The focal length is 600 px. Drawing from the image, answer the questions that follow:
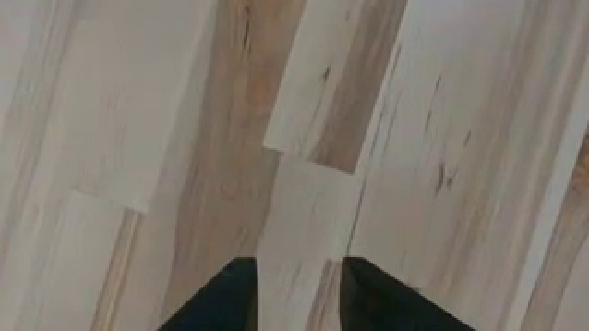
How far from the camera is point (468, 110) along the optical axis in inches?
10.54

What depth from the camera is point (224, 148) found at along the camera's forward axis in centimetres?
28.1

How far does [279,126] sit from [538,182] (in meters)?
0.115

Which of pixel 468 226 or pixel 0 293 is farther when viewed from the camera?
pixel 0 293

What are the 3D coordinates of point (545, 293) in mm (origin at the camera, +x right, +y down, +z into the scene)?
(106, 55, 261)

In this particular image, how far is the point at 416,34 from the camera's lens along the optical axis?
0.272m

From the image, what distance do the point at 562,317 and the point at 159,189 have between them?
0.188 m

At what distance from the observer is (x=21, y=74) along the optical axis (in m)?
0.295

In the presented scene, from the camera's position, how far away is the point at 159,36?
28.7 cm

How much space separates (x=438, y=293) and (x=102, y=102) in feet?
0.595

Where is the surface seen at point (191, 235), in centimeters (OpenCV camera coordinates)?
(-5.0, 3.3, 28.2)

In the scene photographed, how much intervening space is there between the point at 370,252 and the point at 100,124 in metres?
0.143

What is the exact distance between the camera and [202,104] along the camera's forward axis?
283 millimetres

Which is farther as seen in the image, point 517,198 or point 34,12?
point 34,12

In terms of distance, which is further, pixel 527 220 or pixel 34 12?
pixel 34 12

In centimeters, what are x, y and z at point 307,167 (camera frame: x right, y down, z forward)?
(0.5, 0.1, 27.6)

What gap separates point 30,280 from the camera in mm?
291

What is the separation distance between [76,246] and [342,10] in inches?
6.73

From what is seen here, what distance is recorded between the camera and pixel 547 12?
0.870ft

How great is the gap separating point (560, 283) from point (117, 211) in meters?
0.203

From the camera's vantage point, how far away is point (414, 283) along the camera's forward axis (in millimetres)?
268
